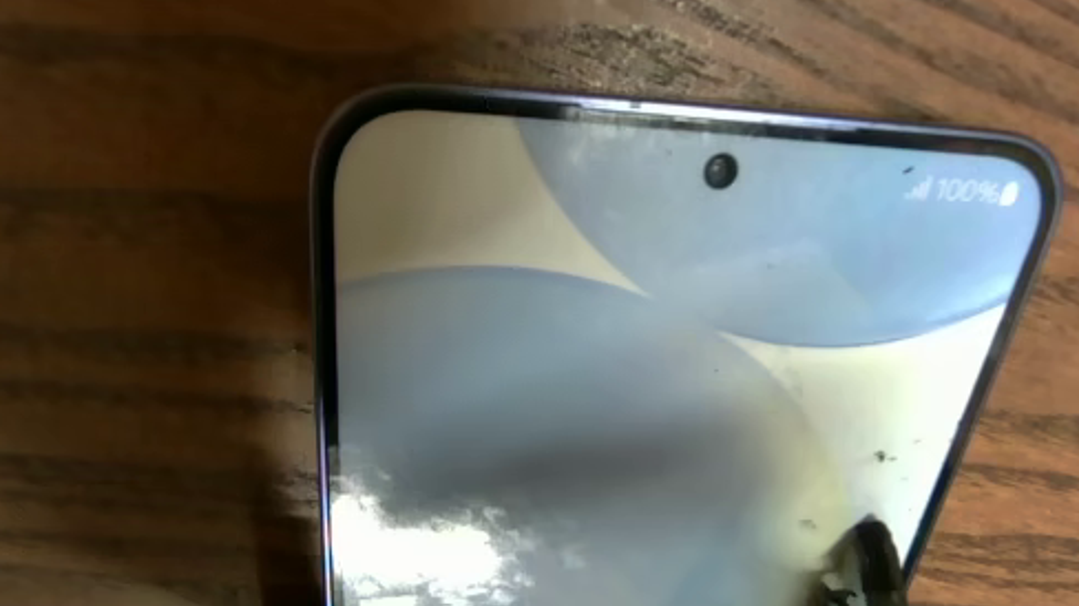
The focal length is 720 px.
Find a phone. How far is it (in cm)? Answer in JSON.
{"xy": [668, 301], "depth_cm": 7.8}
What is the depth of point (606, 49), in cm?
7.1
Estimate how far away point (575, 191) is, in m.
0.072
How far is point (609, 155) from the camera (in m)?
0.071
